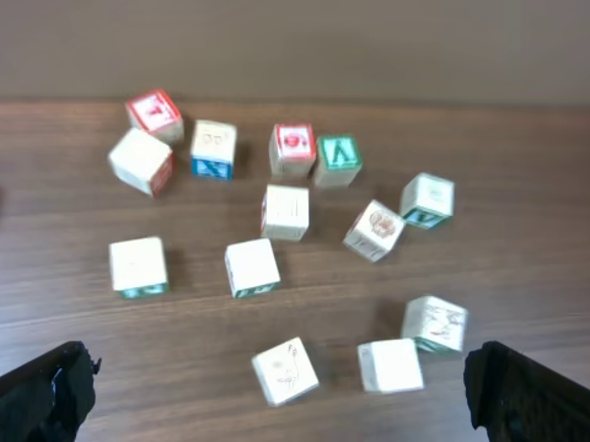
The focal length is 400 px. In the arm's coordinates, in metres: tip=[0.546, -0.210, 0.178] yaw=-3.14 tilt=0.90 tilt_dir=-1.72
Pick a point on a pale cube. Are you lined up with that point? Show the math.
Pale cube: at (387, 356)
Where the gripper would land if it went straight down: (232, 387)
Error right in the picture: about 0.096 m
Error up in the picture: about 0.020 m
Picture right, in the arm's axes = (cos(yaw), sin(yaw)) = (cos(-3.14), sin(-3.14)) = (-1.000, -0.002)
Picture up, in the arm's axes = (-sin(yaw), cos(yaw)) = (0.002, -1.000)
Move = error right * picture right + error up * picture up = 0.096 * (-1.000, -0.002) + 0.020 * (0.002, -1.000) = (-0.096, -0.020) m
Goal = tip + move = (0.546, -0.210) + (-0.096, -0.020) = (0.450, -0.230) m
Distance to move = sqrt((-0.096)^2 + (-0.020)^2) = 0.098 m
Lined up (within 0.02 m)? 0.098 >= 0.02, so no
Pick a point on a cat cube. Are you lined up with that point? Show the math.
Cat cube: at (376, 228)
Where the gripper would land if it went straight down: (232, 387)
Error right in the picture: about 0.094 m
Error up in the picture: about 0.107 m
Picture right, in the arm's axes = (cos(yaw), sin(yaw)) = (cos(-3.14), sin(-3.14)) = (-1.000, -0.002)
Picture up, in the arm's axes = (-sin(yaw), cos(yaw)) = (0.002, -1.000)
Move = error right * picture right + error up * picture up = 0.094 * (-1.000, -0.002) + 0.107 * (0.002, -1.000) = (-0.094, -0.107) m
Goal = tip + move = (0.546, -0.210) + (-0.094, -0.107) = (0.452, -0.317) m
Distance to move = sqrt((-0.094)^2 + (-0.107)^2) = 0.142 m
Lined up (within 0.02 m)? 0.142 >= 0.02, so no
